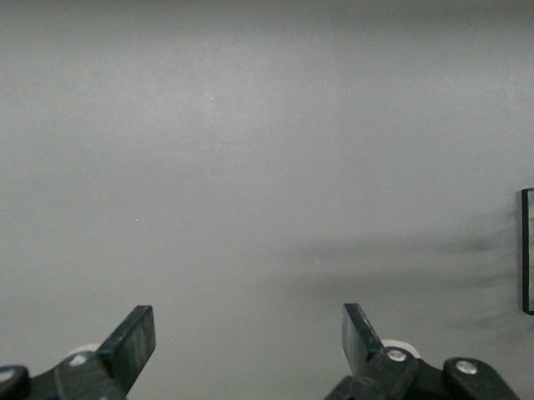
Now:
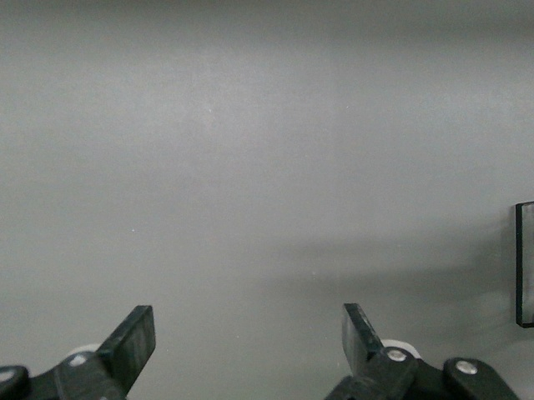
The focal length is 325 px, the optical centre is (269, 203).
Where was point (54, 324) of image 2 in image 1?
[58, 315]
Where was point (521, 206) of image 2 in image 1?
[526, 191]
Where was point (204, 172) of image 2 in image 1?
[206, 161]
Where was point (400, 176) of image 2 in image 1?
[404, 162]
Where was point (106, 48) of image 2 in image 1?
[107, 37]
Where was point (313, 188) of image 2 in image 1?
[315, 176]
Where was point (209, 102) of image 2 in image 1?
[210, 89]
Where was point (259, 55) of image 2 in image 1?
[259, 42]
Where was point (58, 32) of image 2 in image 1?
[59, 22]
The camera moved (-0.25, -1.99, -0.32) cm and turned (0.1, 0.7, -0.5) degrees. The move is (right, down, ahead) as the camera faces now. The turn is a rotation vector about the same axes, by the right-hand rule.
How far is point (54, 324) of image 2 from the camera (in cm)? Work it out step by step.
Match in image 1: (58, 315)
Lens distortion: small
Without the rotation = (58, 315) rotated by (-0.1, -0.7, 0.5) degrees = (51, 315)
Disparity in y = 315 - 324 = -9 px, too small to triangulate
Depth: about 59.2 cm
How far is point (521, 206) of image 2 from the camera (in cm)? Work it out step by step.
Match in image 1: (526, 191)
Lens distortion: small
Without the rotation = (526, 191) rotated by (-0.1, -0.7, 0.5) degrees = (520, 194)
Disparity in y = 194 - 206 = -12 px
Pixels from centre = 194 - 203 = -9 px
Depth = (focal length * move down - pixels from centre * move ahead) / disparity = (325 * (-1.99) - (-9) * (-0.32)) / (-12) = (-646.75 - 2.88) / (-12) = -649.63 / (-12) = 54.1 cm
